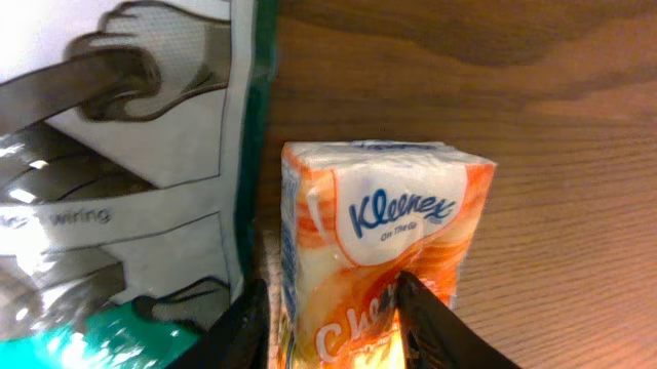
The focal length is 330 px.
What's the z-distance of the orange Kleenex tissue pack at pixel 380,236 from the camera? Give it in inches. Round it. Digits only.
Answer:
3
Whether the orange Kleenex tissue pack at pixel 380,236 is to the gripper's right. Reply YES or NO.
Answer:
YES.
